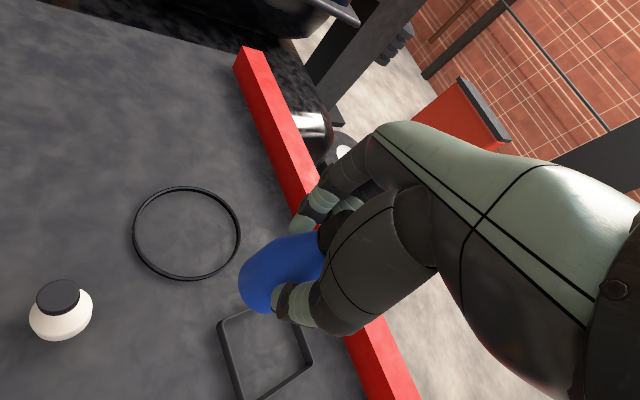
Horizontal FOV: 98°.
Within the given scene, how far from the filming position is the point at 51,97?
448 mm

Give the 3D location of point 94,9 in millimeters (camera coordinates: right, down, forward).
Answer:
(-615, -519, 758)

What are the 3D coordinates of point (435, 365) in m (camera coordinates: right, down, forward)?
(0.764, 1.095, 1.839)

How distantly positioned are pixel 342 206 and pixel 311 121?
0.979 meters

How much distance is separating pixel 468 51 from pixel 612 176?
4550mm

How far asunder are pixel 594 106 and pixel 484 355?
3.675 metres

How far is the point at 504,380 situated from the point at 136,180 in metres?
2.885

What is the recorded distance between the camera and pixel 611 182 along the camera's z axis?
1.032 m

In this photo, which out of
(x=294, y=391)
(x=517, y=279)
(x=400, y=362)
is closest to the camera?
(x=517, y=279)

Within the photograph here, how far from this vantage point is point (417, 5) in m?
1.752

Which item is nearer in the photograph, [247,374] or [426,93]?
[247,374]

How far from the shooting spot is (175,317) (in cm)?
40.6

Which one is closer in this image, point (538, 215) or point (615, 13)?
point (538, 215)

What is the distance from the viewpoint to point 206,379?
393mm

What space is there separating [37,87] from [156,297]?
1.268 ft

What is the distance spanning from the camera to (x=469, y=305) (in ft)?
0.234

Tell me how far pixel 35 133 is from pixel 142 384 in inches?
15.37

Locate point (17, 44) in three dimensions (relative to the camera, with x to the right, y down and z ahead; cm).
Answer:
(-49.6, -25.5, 45.5)

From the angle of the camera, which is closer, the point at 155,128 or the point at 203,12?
the point at 155,128

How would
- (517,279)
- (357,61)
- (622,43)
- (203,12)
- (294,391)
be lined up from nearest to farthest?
1. (517,279)
2. (294,391)
3. (203,12)
4. (357,61)
5. (622,43)

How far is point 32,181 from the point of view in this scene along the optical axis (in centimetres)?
38.3

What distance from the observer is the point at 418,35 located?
520.4 centimetres

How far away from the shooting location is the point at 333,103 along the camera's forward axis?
2.357 m
